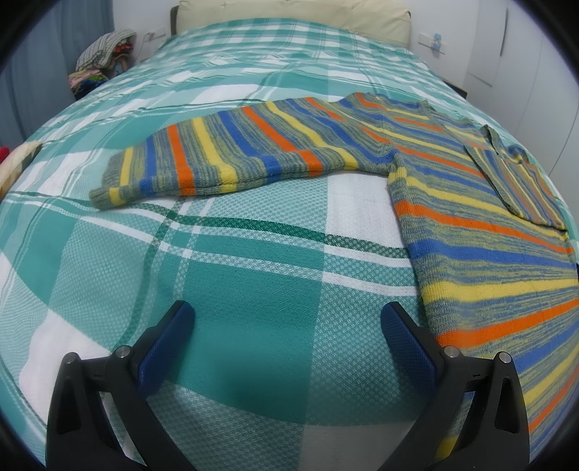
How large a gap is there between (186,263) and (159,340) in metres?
0.04

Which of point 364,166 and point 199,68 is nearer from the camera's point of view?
point 364,166

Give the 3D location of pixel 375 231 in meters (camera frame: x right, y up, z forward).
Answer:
(0.050, 0.004, 0.116)

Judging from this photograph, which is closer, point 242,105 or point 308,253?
point 308,253

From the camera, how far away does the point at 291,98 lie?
8.96 inches

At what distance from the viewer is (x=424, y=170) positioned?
0.492ft

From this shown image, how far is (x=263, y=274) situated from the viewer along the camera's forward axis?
9.8 cm

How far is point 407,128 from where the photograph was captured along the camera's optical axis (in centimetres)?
19.7

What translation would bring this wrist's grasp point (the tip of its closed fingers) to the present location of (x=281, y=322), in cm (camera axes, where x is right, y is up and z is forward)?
(-0.2, 0.1, -4.4)

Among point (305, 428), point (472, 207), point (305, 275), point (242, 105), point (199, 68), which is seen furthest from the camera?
point (199, 68)

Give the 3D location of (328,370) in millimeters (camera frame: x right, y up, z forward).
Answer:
(16, -51, 75)

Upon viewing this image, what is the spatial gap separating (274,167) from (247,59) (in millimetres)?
586

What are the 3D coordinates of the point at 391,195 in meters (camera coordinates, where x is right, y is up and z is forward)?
(0.071, 0.029, 0.137)

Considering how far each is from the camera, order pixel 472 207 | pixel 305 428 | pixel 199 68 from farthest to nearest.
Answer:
pixel 199 68, pixel 472 207, pixel 305 428

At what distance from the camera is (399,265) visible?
0.348 feet

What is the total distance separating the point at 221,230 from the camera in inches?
4.45

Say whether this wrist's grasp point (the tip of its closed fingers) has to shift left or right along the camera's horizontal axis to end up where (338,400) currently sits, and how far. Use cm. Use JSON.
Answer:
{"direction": "right", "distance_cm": 2.1}

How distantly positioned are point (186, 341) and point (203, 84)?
14.40 inches

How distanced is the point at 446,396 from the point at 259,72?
0.46 m

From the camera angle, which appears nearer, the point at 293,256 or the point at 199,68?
the point at 293,256

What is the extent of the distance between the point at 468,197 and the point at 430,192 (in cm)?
4.6

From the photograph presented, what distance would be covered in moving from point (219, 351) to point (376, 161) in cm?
15.8

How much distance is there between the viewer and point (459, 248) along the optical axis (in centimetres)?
10.8

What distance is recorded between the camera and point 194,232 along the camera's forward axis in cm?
11.2

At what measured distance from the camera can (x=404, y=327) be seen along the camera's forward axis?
2.95 inches

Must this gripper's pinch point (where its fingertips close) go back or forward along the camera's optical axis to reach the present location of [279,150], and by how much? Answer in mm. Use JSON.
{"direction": "forward", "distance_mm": 24}

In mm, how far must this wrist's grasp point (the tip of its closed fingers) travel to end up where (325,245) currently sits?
43
